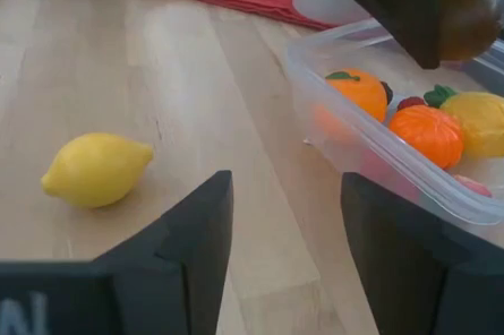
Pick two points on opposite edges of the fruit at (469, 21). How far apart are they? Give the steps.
True size ≈ 3.9 cm
Endpoints: (439, 24), (500, 20)
Size in the image = √((500 − 439)² + (24 − 20)²) = 61 px
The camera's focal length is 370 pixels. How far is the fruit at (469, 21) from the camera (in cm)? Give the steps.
Depth = focal length × true size ÷ size in the image = 370 × 3.9 ÷ 61 = 23.7 cm
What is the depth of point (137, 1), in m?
0.456
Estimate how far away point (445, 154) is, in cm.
23.9
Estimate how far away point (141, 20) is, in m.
0.417
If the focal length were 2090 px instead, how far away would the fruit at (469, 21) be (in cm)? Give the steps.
Depth = focal length × true size ÷ size in the image = 2090 × 3.9 ÷ 61 = 133.6 cm
